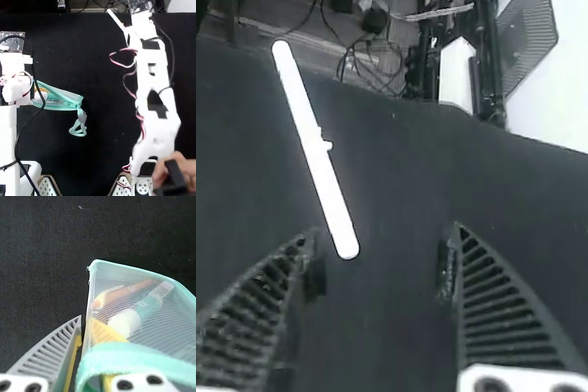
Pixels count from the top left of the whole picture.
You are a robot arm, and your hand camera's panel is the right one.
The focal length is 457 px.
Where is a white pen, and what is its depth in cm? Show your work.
Position in the image: (313, 154)
Endpoints: (304, 153), (332, 144)
Span in pixels = √((332 - 304)² + (153 - 144)²) = 29 px
Physical span ≈ 1.7 cm
Depth = focal length · physical span / span in pixels = 457 · 1.7 / 29 = 26.8 cm
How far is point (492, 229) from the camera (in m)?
0.264
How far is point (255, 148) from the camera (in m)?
0.250
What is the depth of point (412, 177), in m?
0.266
